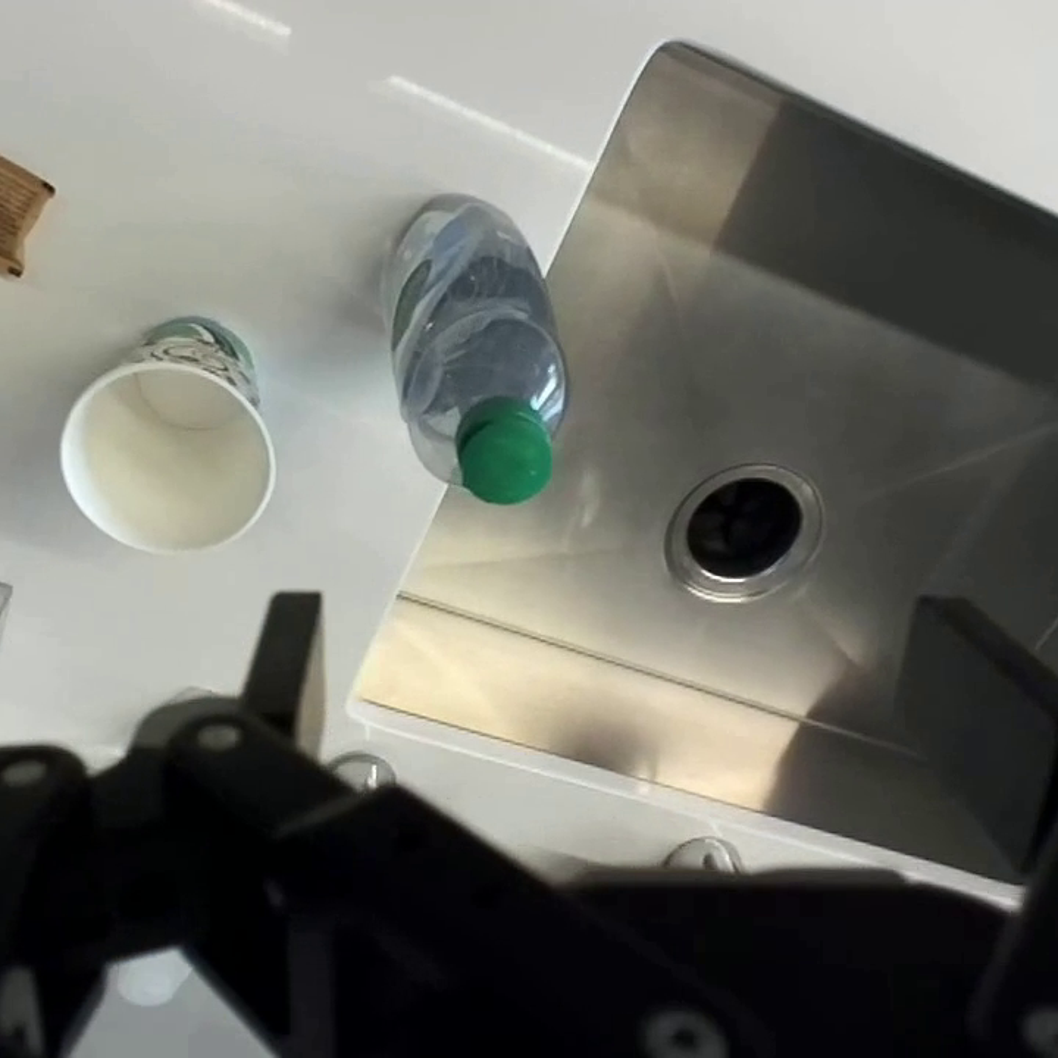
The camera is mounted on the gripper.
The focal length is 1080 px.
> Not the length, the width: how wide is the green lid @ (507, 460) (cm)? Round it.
roughly 3 cm
